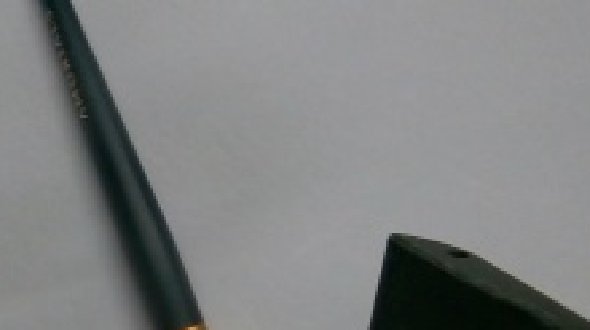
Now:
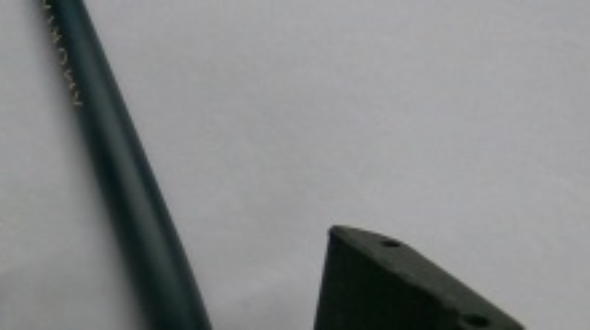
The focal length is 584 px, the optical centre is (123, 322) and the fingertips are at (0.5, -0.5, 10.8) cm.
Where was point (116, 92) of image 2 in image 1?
[114, 107]
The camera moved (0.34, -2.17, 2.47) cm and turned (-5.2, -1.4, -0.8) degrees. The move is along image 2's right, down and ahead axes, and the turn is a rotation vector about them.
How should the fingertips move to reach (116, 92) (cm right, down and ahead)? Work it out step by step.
Match in image 1: (114, 107)
Lens distortion: small
Corrected for the turn = (114, 107) rotated by (5.2, 1.4, 0.8) degrees = (132, 45)
Disparity in y = 45 - 92 = -47 px
Pixels from centre = 45 - 322 = -277 px
Depth = (focal length * move down - pixels from centre * move ahead) / disparity = (584 * (-2.17) - (-277) * 2.47) / (-47) = (-1267.28 - (-684.19)) / (-47) = -583.09 / (-47) = 12.4 cm
Right of the camera = (x - centre x) * depth / focal length = (116 - 123) * 12.4 / 584 = -0.1 cm
Down from the camera = (y - centre y) * depth / focal length = (92 - 322) * 12.4 / 584 = -4.9 cm
Offset = (right, down, depth) - fingertips = (-0.1, -4.9, 12.4) - (0.5, -0.5, 10.8) = (-0.6, -4.4, 1.6) cm
Between the fingers? no
